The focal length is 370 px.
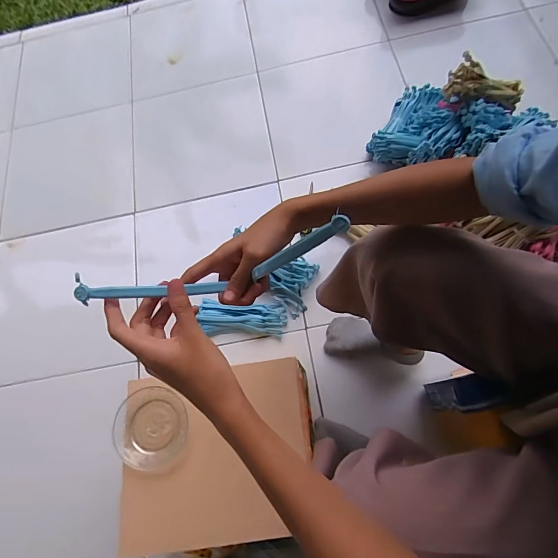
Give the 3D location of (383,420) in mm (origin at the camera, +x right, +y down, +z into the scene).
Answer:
(221, 300, 777)

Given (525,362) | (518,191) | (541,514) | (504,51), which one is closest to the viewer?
(518,191)

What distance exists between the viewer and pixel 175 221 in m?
0.969

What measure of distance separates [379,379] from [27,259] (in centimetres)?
93.7

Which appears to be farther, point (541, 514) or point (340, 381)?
point (340, 381)

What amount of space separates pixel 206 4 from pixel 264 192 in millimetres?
745

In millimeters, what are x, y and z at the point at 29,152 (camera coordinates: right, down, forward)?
(-814, -412, 1196)

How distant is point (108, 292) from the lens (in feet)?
1.034

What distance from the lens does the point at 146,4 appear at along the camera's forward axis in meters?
1.194

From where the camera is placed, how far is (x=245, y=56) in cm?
142.2

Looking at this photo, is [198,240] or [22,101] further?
[22,101]

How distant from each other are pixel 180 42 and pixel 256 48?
0.278m

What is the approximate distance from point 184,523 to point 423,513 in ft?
1.127

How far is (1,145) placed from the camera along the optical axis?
1.153 meters

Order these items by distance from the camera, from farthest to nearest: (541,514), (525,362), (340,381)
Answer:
1. (340,381)
2. (525,362)
3. (541,514)

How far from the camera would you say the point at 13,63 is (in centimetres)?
116.9

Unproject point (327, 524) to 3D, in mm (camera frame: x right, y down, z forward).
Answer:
(35, 176, 263)

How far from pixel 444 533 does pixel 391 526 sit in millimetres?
46

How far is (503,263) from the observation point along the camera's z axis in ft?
1.361

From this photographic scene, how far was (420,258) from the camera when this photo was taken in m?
0.414

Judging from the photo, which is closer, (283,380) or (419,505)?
(419,505)

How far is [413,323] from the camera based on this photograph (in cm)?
46.1

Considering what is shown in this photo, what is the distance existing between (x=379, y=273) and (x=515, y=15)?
1.092m
